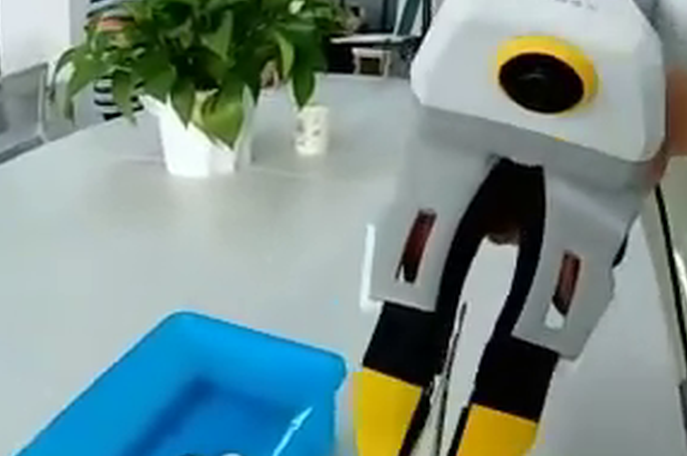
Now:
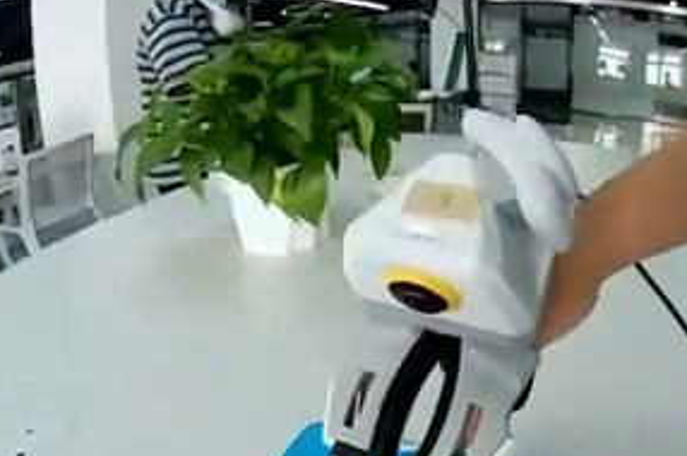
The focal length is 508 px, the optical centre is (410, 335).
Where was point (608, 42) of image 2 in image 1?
hidden
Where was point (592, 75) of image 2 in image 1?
hidden
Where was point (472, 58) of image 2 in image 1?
[428, 6]
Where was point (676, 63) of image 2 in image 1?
hidden
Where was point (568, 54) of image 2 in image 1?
hidden
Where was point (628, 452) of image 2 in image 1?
hidden
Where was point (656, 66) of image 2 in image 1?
hidden
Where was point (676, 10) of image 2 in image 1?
out of view
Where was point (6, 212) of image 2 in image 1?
out of view
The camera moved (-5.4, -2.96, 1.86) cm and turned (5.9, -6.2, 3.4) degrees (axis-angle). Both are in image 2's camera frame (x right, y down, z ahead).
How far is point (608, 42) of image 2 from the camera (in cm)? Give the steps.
Same point in image 1: hidden, so can't triangulate
Estimated depth ≈ 486.6 cm
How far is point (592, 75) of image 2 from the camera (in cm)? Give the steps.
Same point in image 1: hidden, so can't triangulate
Estimated depth ≈ 514.9 cm
